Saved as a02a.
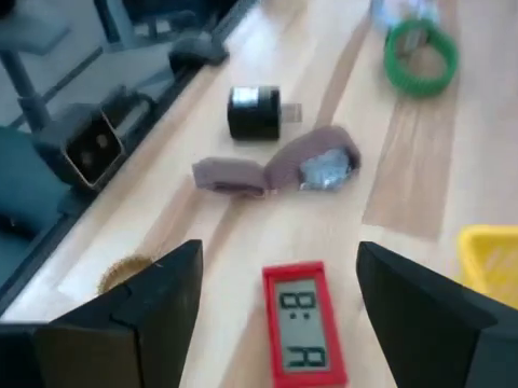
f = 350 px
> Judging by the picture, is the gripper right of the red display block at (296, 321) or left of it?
Left
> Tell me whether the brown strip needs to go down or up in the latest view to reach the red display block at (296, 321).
Down
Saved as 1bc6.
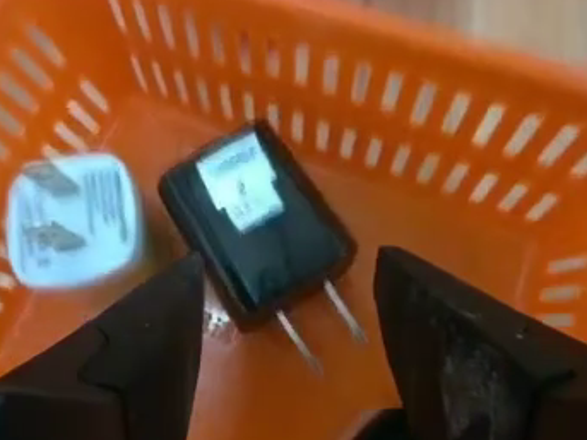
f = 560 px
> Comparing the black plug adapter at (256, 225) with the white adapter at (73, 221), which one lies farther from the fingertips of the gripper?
The white adapter
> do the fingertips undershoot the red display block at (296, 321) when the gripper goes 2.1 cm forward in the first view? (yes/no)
Yes
